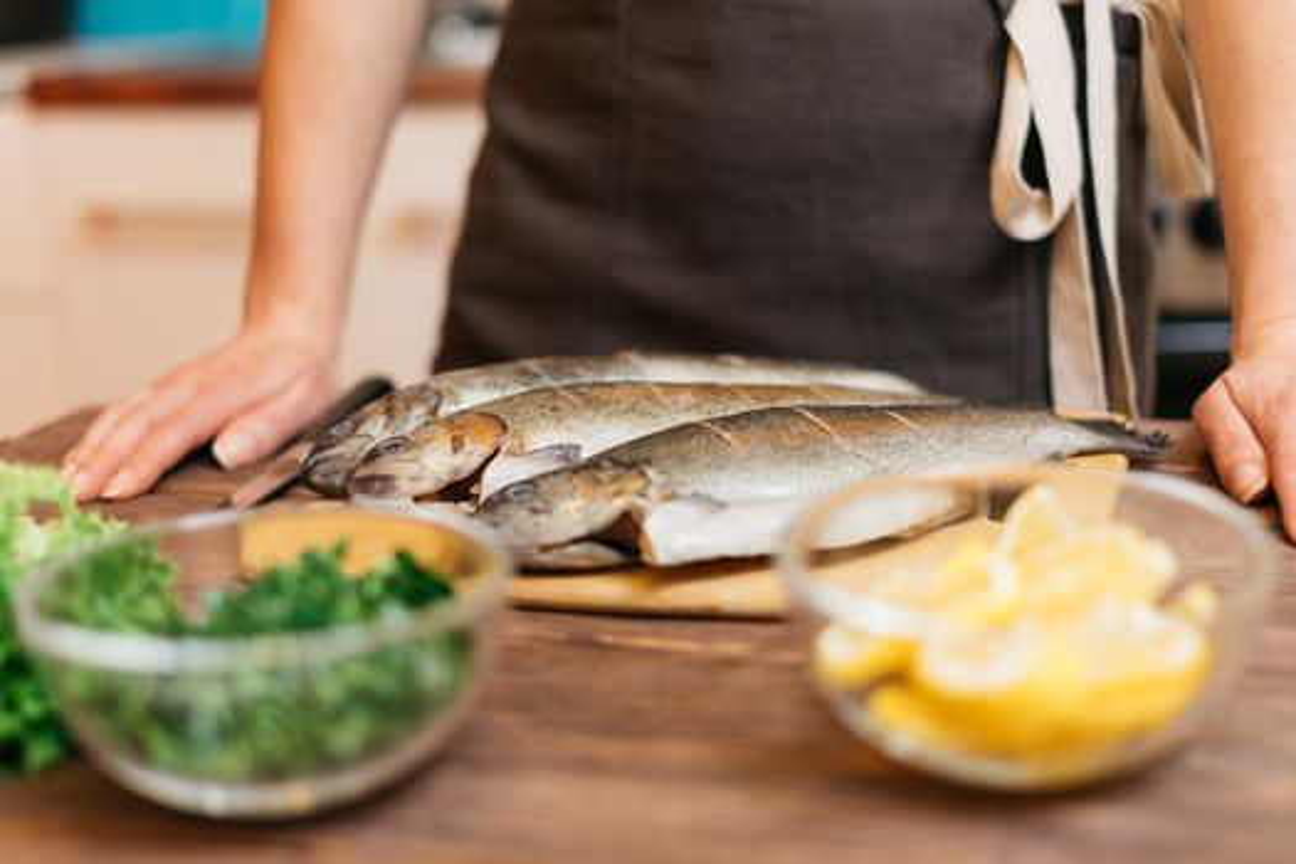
Measure the glass bowl with lemon near column 1028, row 615 to the wooden cutting board near column 680, row 583, straight line. Give it in inches. Digits only.
8
distance camera the wooden cutting board near column 680, row 583
Give it in inches. Digits only.
36
camera to the clear glass bowl with herbs near column 267, row 650 distance pls
Give it in inches. Digits only.
27
Would pixel column 1181, row 672 be farther from the viewpoint than pixel column 583, row 640? Yes or no?
No
I'd like the distance from the camera to the glass bowl with lemon near column 1028, row 615. Give it in inches. Digits only.
29
Distance from pixel column 583, row 640 to the clear glass bowl with herbs near column 267, row 650 in inches? Digits only.
8
